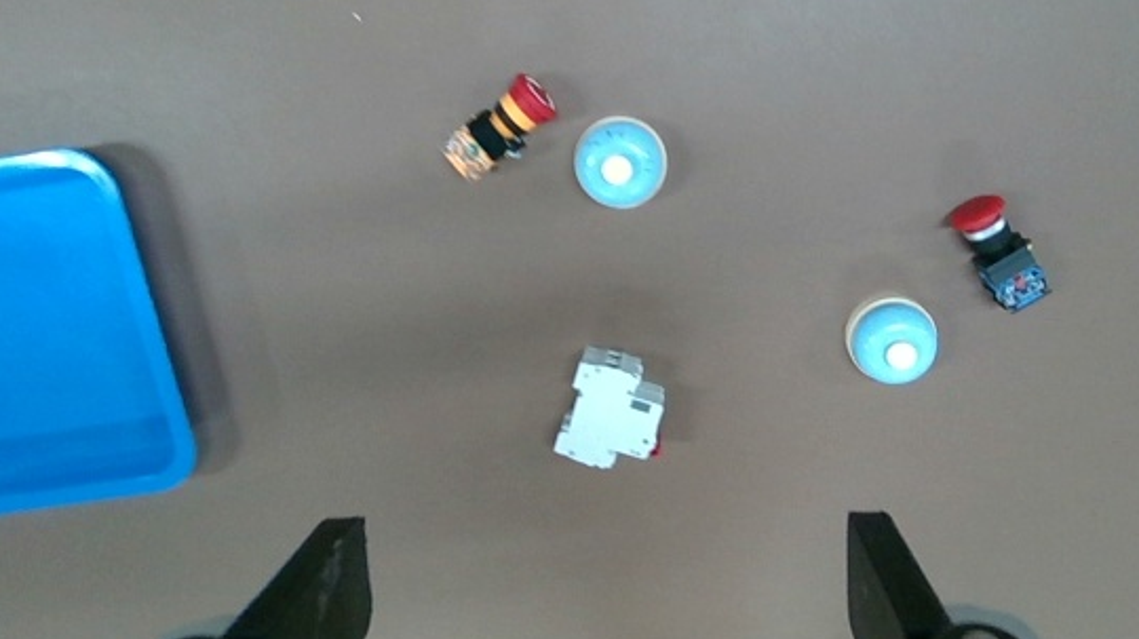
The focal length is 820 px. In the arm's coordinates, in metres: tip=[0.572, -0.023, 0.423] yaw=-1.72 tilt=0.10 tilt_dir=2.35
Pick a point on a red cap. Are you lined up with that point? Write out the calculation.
Red cap: pixel (532, 98)
Spot straight below the gripper: (676, 197)
Gap right in the image: about -0.094 m
Gap up in the image: about 0.073 m
Image right, in the arm's axes = (cos(yaw), sin(yaw)) = (cos(-1.72), sin(-1.72)) = (-0.149, -0.989)
Image up, in the arm's axes = (-sin(yaw), cos(yaw)) = (0.989, -0.149)
Move = gap right * image right + gap up * image up = -0.094 * (-0.149, -0.989) + 0.073 * (0.989, -0.149) = (0.086, 0.082) m
New position = tip + move = (0.572, -0.023) + (0.086, 0.082) = (0.658, 0.059) m
Distance to move = sqrt(0.086^2 + 0.082^2) = 0.119 m
Lined up (within 0.02 m)? 0.119 >= 0.02, so no
